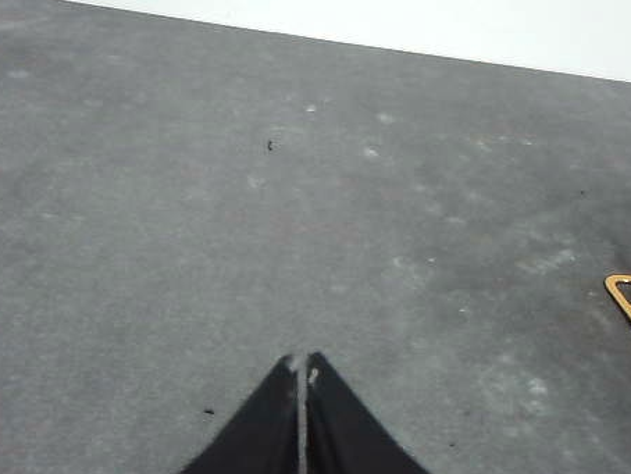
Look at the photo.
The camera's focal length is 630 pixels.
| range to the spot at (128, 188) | 39.9 centimetres |
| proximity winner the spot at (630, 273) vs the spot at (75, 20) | the spot at (630, 273) |
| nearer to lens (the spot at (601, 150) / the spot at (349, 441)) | the spot at (349, 441) |
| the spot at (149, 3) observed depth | 68.8 centimetres |
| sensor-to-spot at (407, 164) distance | 48.5 centimetres |
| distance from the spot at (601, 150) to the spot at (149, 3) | 48.6 centimetres |
